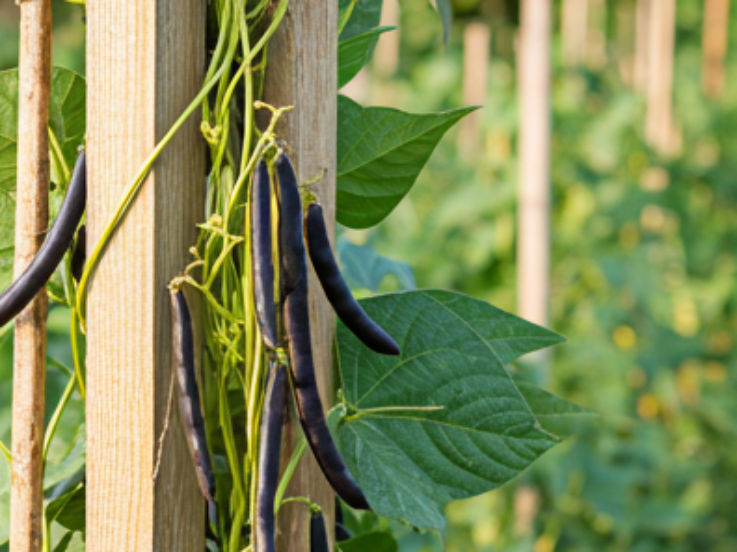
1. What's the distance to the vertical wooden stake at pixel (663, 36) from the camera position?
About 3.190 meters.
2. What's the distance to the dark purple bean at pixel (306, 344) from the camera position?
About 0.599 meters.
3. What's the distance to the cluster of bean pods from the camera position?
About 0.597 meters.
